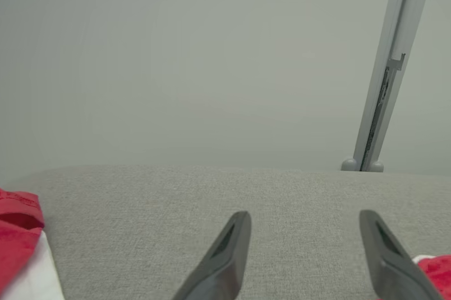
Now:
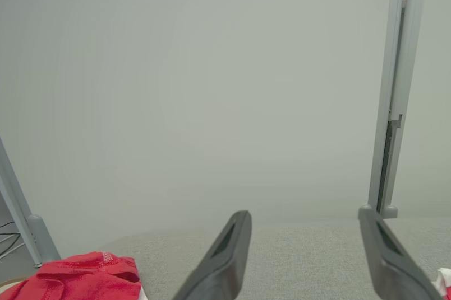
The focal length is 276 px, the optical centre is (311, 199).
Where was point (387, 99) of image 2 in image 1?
[390, 32]
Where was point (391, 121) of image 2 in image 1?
[390, 64]
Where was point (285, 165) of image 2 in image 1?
[262, 102]
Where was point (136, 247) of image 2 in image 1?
[53, 182]
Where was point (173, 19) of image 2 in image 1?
out of view
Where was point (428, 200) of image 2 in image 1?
[418, 159]
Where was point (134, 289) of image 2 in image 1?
[28, 238]
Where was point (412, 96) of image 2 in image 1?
[420, 32]
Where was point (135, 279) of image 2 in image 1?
[34, 224]
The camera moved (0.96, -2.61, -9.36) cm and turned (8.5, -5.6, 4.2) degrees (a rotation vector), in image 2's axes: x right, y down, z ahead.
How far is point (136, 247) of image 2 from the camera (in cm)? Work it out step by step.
Match in image 1: (53, 182)
Lens distortion: too large to triangulate
Depth ~ 42.4 cm
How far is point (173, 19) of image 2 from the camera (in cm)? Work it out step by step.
Match in image 1: out of view, so can't triangulate
Depth ~ 59.1 cm
